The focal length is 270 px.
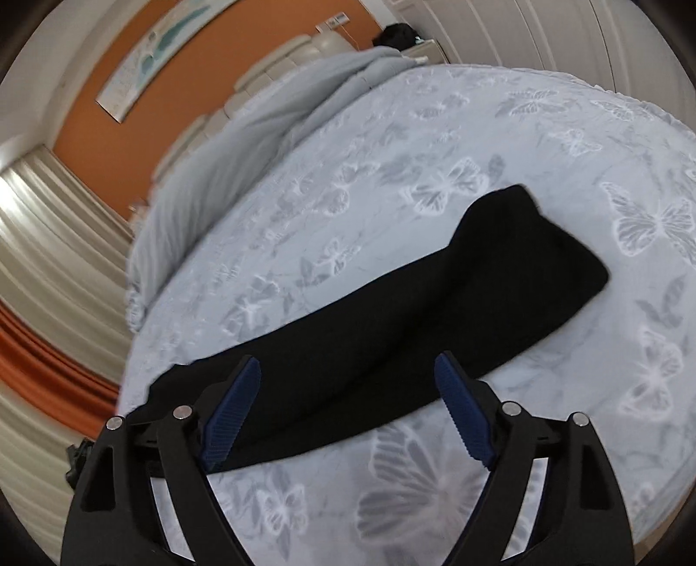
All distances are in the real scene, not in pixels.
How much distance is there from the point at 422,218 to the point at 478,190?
75 mm

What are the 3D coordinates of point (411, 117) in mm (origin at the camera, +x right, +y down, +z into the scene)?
(136, -349, 477)

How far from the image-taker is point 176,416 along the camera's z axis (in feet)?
0.206

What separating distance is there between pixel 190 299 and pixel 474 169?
28.16 inches

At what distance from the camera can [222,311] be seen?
47.0 cm

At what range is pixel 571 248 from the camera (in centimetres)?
15.6

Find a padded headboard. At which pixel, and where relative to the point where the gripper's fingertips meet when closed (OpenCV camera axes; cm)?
(269, 74), offset (-49.7, -138.7, 116.5)

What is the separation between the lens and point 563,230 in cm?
16.6

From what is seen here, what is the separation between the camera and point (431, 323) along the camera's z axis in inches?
8.09

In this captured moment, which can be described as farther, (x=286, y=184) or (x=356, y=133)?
(x=286, y=184)

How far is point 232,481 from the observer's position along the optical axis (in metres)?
0.233

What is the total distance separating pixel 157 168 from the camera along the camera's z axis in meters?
1.571

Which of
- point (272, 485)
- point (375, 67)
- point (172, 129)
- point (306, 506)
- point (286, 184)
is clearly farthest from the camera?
point (172, 129)

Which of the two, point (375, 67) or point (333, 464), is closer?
point (333, 464)

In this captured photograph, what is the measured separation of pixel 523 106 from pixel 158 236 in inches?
47.47

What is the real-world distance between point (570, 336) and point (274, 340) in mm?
302

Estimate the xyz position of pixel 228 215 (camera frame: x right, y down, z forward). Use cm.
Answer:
(-42.8, -24.4, 88.6)

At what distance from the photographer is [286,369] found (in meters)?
0.268
